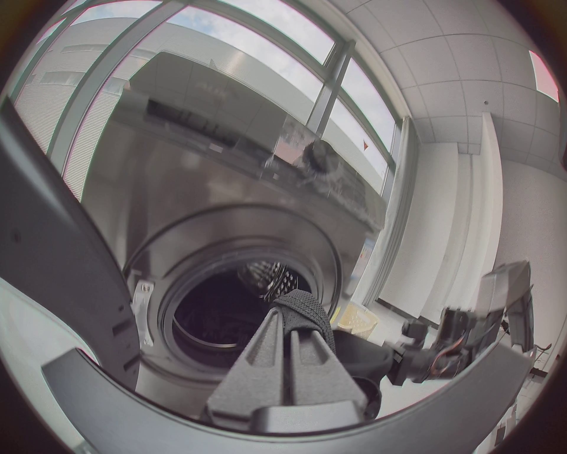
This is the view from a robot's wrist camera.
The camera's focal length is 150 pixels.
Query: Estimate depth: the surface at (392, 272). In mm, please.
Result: 1966 mm
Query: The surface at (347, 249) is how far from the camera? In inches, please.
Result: 13.0 in
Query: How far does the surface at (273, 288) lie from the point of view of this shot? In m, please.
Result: 0.607 m
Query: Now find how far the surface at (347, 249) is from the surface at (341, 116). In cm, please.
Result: 141.3 cm
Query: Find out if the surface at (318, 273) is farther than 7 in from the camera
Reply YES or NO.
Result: YES
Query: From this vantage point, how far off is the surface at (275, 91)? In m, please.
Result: 0.890 m
